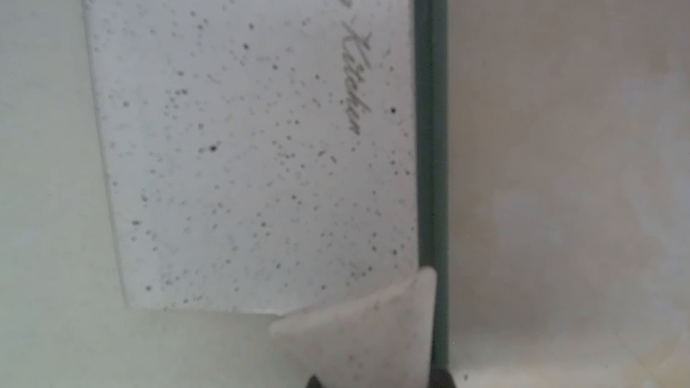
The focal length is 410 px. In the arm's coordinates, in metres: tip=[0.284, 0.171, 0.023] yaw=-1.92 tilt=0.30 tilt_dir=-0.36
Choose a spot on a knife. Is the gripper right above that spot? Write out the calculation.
Knife: at (245, 44)
Where the gripper would land: (389, 371)
Gap right in the image: about -0.029 m
Gap up in the image: about 0.068 m
Image right, in the arm's axes = (cos(yaw), sin(yaw)) = (cos(-1.92), sin(-1.92)) = (-0.342, -0.940)
Image up, in the arm's axes = (-sin(yaw), cos(yaw)) = (0.940, -0.342)
Move = gap right * image right + gap up * image up = -0.029 * (-0.342, -0.940) + 0.068 * (0.940, -0.342) = (0.074, 0.004) m
Goal = tip + move = (0.284, 0.171) + (0.074, 0.004) = (0.358, 0.175) m
Length of the move = sqrt(0.074^2 + 0.004^2) = 0.074 m
Lined up (within 0.02 m)? 0.074 >= 0.02, so no
